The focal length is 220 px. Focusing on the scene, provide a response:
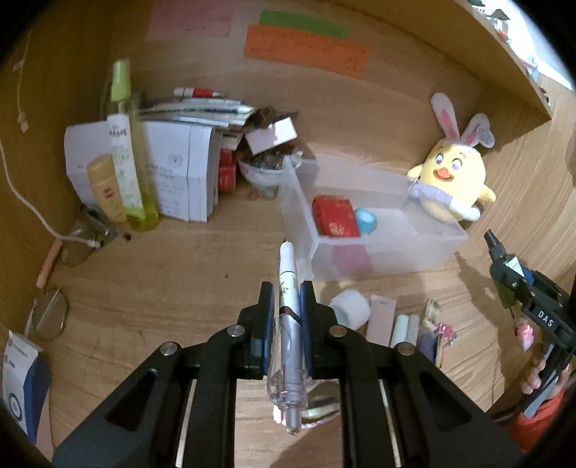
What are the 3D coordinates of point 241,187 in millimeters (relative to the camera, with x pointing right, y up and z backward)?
(-77, 76, -357)

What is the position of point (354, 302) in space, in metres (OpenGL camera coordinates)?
(0.062, -0.065, -0.192)

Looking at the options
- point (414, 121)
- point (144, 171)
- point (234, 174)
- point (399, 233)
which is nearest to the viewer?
point (144, 171)

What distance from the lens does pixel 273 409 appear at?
0.459 feet

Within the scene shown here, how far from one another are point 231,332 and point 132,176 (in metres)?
0.225

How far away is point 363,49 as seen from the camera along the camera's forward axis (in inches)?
10.58

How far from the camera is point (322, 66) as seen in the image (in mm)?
292

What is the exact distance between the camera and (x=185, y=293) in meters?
0.208

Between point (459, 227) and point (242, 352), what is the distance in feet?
1.125

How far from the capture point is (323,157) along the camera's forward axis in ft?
1.368

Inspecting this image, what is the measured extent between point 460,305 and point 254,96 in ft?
1.545

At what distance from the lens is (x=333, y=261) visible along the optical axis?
215 mm

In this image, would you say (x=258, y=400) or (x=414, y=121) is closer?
(x=258, y=400)

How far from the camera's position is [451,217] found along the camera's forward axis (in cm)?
27.9

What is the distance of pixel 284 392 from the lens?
0.068 meters

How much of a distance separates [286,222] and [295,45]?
0.957 feet
